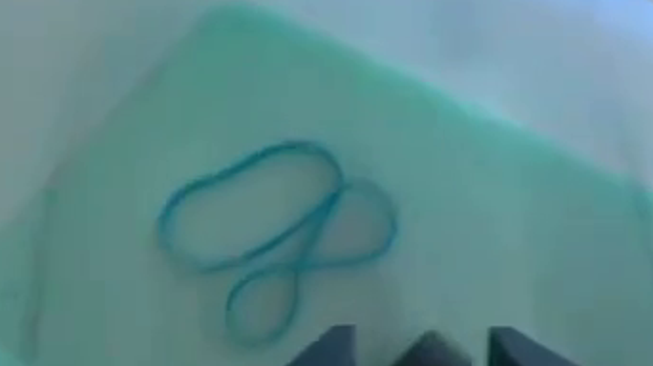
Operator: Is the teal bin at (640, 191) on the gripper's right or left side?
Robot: I'm going with right.
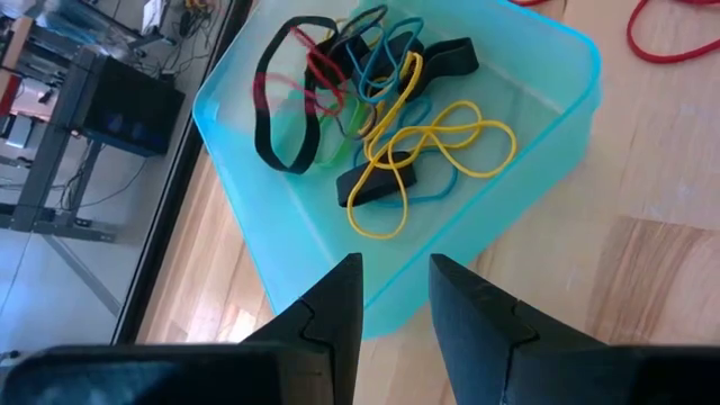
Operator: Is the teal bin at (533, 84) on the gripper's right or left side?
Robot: I'm going with right.
